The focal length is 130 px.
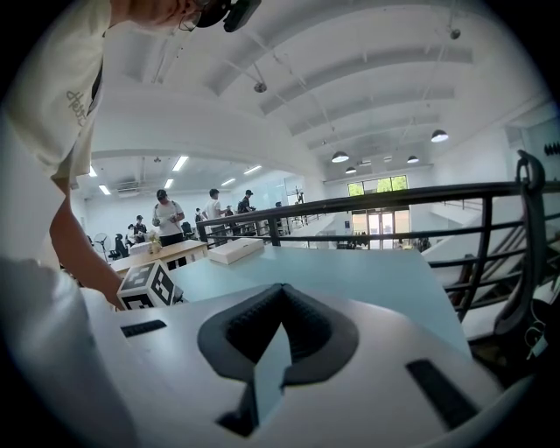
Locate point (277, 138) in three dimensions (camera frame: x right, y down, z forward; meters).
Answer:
(-0.115, -2.600, 3.764)

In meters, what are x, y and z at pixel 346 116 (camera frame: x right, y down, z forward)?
(1.958, -3.176, 3.160)

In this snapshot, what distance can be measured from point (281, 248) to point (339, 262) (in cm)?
43.0

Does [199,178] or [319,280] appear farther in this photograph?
[199,178]

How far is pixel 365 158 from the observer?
16.254ft

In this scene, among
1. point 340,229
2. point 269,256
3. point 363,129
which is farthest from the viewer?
point 340,229

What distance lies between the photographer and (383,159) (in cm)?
462.2

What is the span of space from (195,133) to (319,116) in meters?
3.690

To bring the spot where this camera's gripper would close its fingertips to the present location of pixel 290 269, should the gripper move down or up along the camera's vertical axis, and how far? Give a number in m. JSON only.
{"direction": "down", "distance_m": 0.156}

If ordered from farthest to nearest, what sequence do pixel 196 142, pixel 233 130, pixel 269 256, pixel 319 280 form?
pixel 233 130 → pixel 196 142 → pixel 269 256 → pixel 319 280

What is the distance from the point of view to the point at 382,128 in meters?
3.504

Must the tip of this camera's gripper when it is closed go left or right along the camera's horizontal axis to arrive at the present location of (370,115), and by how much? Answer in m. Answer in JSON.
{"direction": "right", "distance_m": 2.877}

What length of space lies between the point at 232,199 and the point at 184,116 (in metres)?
4.615

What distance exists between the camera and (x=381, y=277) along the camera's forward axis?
346mm

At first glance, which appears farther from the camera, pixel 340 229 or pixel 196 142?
pixel 340 229

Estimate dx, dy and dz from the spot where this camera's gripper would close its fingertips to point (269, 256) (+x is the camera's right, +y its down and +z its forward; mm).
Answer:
(-64, 149, 630)

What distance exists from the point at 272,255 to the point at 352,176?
20.094 feet

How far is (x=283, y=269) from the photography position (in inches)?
21.96

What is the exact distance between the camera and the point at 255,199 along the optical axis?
5.958 m

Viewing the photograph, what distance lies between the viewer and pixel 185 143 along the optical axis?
1.711m

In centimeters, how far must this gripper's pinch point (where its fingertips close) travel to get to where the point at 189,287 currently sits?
59.7

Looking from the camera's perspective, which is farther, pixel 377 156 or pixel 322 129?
pixel 377 156

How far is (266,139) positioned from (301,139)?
6.696ft

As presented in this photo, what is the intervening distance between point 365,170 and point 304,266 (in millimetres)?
6364

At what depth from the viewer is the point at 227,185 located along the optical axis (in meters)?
5.988

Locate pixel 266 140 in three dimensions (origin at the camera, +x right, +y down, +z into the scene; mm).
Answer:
(-421, -2269, 3360)

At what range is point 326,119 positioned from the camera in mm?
3424
